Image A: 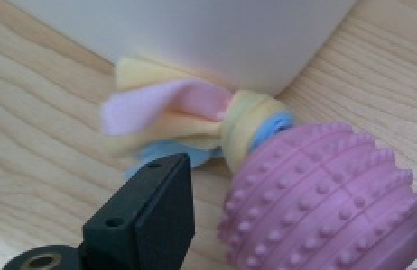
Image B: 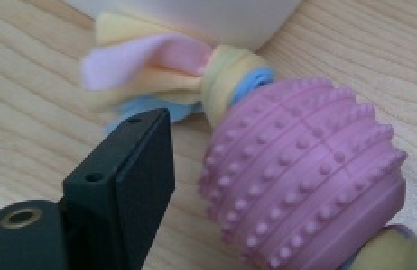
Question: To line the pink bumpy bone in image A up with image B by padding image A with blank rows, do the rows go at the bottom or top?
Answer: Bottom.

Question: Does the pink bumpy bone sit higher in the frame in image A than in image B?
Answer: No.

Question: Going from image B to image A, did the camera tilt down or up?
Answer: Up.

